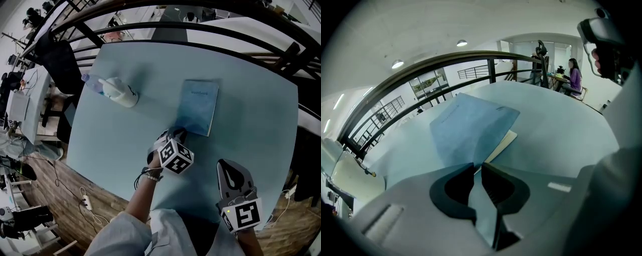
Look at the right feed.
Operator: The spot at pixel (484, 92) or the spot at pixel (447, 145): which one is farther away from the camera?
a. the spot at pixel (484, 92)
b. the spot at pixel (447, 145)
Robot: a. the spot at pixel (484, 92)
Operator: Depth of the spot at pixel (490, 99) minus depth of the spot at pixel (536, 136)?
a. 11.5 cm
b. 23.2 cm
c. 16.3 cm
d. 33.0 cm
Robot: c. 16.3 cm
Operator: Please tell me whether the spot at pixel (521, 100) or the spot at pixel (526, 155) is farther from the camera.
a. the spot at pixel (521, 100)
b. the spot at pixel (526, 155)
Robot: a. the spot at pixel (521, 100)
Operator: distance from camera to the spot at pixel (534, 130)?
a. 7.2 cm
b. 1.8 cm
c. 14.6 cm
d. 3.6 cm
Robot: c. 14.6 cm
